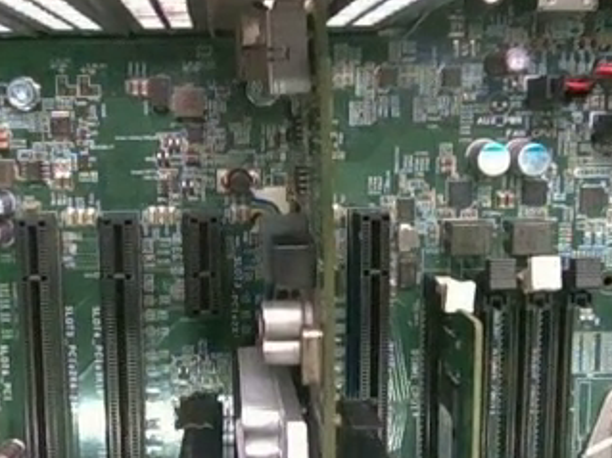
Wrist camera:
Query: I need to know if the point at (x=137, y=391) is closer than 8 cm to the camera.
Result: No
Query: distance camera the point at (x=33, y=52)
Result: Its depth is about 17.7 cm.
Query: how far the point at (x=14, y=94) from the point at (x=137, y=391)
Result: Close to 8.1 cm.
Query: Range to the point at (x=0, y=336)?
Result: The point at (x=0, y=336) sits about 18.5 cm away.
